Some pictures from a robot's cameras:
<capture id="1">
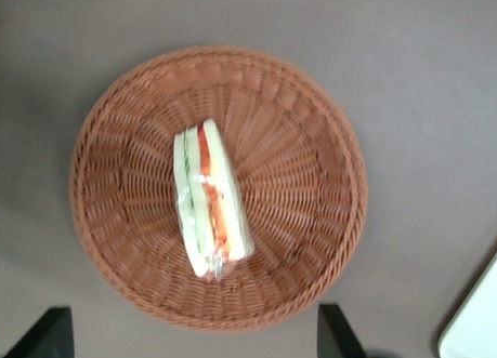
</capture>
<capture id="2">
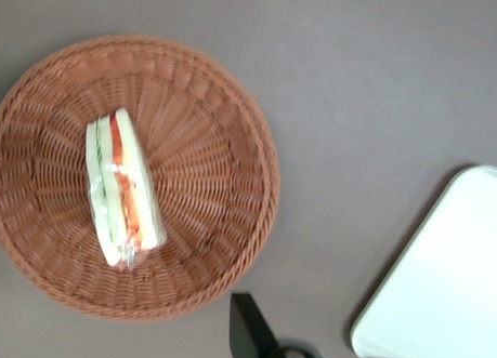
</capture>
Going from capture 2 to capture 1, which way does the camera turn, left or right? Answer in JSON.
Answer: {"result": "left"}
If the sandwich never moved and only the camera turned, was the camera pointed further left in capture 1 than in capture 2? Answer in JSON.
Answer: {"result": "yes"}
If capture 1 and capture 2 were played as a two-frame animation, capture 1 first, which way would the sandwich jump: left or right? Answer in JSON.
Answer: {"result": "left"}
